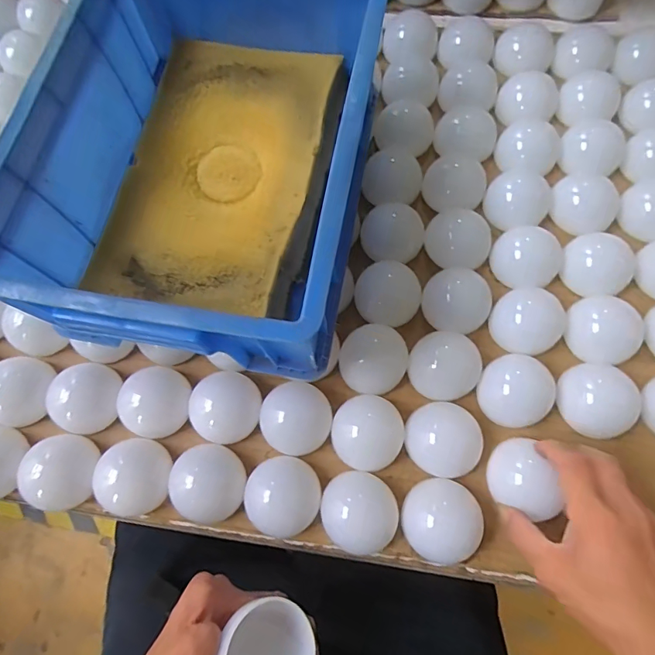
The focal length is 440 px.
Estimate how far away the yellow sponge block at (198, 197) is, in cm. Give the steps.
Endpoints: (245, 48), (189, 307)
True span: about 24.3 cm
Span in pixels = sqrt((245 - 189)^2 + (307 - 48)^2) = 265 px
Depth = focal length * true span / span in pixels = 440 * 24.3 / 265 = 40.3 cm
